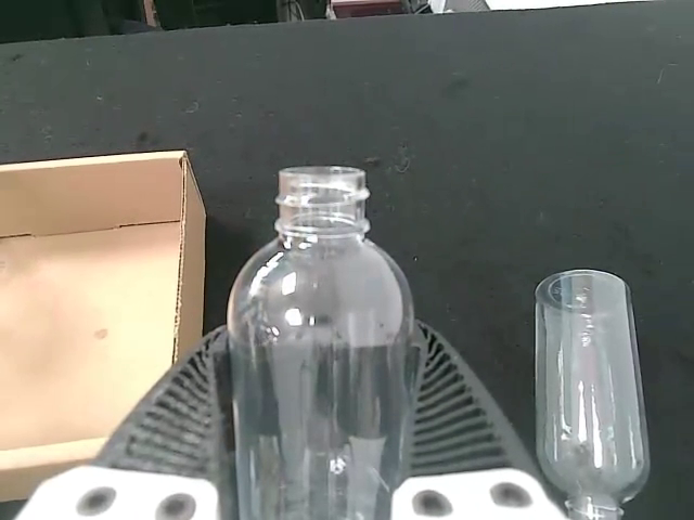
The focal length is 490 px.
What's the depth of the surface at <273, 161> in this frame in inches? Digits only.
12.2
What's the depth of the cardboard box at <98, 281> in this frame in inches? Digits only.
10.4
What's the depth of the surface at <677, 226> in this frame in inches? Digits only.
10.7
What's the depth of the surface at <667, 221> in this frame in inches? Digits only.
10.8
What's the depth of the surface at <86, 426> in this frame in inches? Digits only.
8.8
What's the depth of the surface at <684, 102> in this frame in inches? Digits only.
12.8
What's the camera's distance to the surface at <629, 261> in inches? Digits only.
10.3
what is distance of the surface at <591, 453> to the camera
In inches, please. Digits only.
6.9
